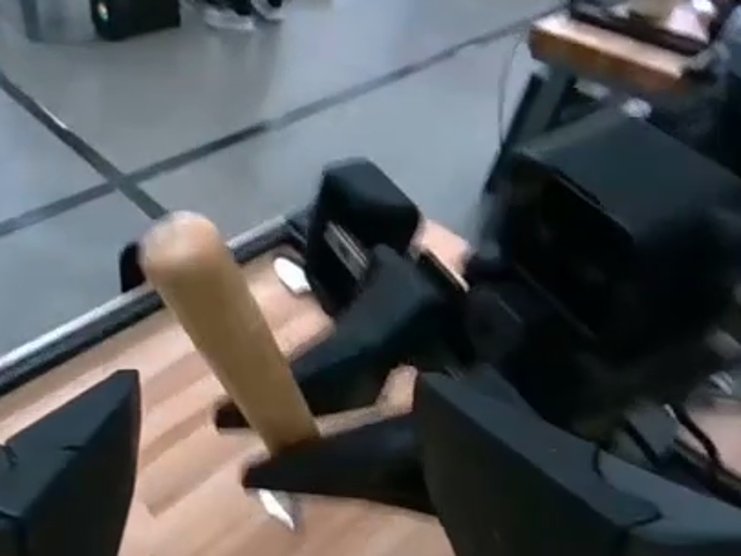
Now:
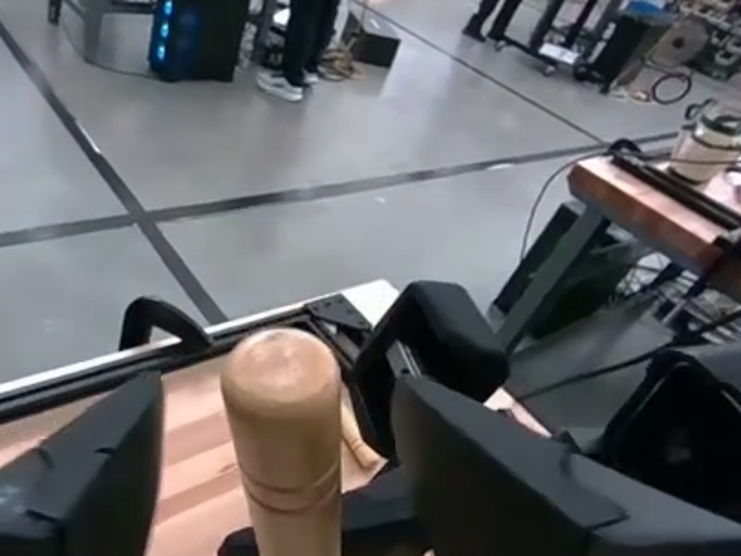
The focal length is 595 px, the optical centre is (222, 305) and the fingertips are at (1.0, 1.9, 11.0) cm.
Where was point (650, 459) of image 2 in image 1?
[529, 248]
